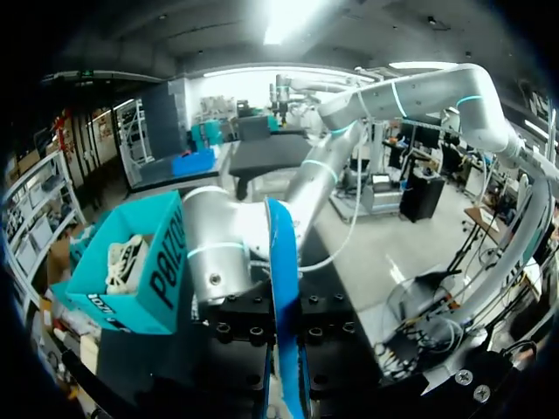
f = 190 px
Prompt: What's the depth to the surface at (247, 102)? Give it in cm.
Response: roughly 375.7 cm

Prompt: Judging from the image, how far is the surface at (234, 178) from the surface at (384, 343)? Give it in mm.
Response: roughly 1447 mm

